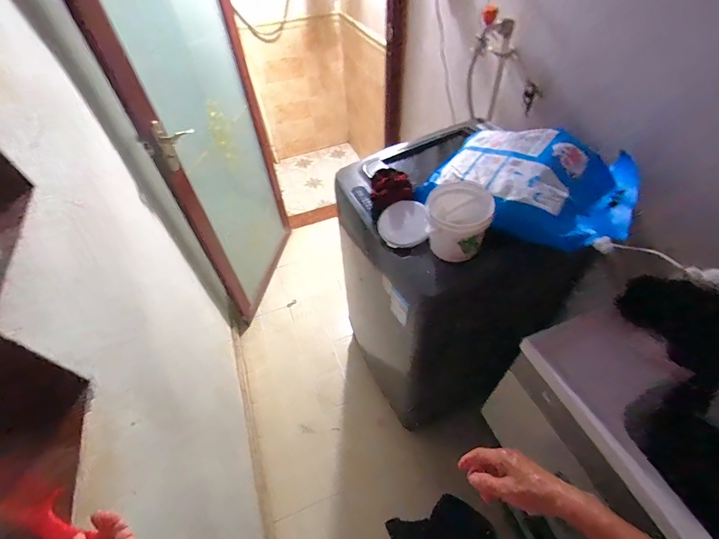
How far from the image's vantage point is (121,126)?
896 millimetres

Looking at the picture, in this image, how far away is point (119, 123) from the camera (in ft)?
2.919

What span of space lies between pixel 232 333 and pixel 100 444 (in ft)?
3.236

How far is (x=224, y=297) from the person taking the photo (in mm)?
1468

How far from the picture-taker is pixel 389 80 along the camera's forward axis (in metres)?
1.619

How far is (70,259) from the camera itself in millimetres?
584

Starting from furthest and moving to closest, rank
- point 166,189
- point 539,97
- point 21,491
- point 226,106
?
point 226,106 → point 166,189 → point 539,97 → point 21,491

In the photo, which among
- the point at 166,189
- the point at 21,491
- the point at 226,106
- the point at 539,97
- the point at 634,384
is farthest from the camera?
the point at 226,106

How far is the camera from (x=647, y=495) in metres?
0.511

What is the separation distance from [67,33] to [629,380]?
1.440 m

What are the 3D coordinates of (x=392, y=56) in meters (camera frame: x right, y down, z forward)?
(0.149, -0.954, 1.511)

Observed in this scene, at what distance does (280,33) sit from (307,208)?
1030 millimetres

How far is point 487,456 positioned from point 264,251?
56.67 inches

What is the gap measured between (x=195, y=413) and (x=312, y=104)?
213.2 centimetres

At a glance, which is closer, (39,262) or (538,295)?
(39,262)

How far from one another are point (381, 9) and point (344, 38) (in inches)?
22.71

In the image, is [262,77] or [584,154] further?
[262,77]

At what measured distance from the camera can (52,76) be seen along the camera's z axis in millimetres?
681

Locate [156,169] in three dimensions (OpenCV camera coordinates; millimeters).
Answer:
(-601, -295, 999)

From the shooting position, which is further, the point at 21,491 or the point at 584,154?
the point at 584,154

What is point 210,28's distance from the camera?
1.141 meters

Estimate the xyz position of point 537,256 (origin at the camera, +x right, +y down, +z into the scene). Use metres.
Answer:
(0.401, -0.030, 0.760)

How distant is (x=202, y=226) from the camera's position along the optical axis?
4.001ft
